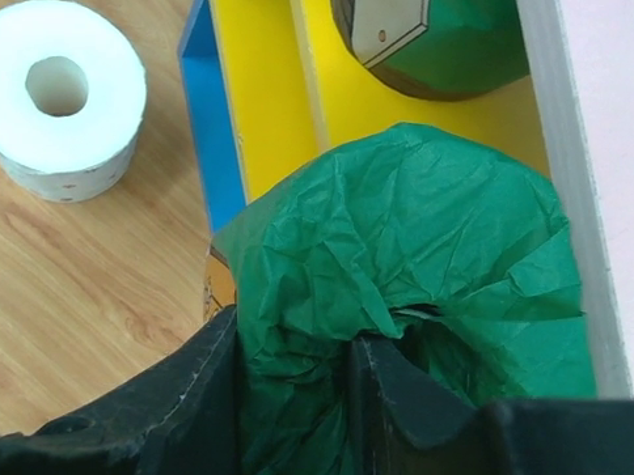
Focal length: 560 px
do i go right to grab the green-wrapped paper towel roll at [401, 245]? True or false?
Answer: true
